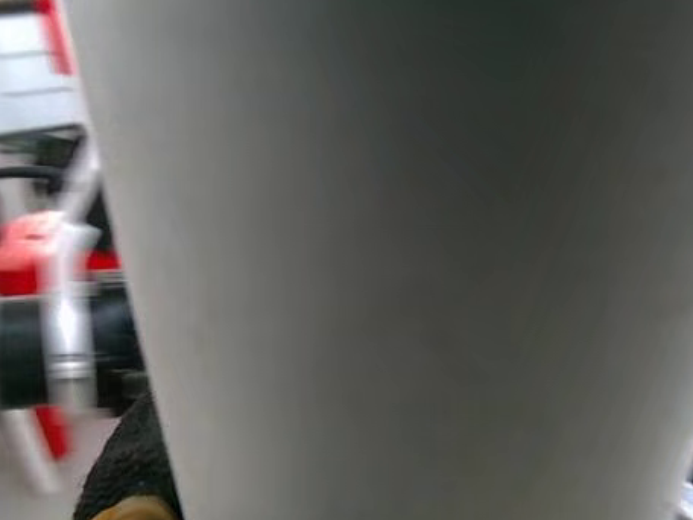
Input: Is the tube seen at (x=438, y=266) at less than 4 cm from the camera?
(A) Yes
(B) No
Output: B
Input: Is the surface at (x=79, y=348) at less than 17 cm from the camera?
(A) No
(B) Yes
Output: A
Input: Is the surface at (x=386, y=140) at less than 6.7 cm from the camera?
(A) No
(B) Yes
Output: B
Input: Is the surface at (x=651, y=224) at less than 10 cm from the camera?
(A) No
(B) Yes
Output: B
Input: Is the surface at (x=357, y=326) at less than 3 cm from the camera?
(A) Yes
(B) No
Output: B
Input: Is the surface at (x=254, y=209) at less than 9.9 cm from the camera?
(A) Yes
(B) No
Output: A
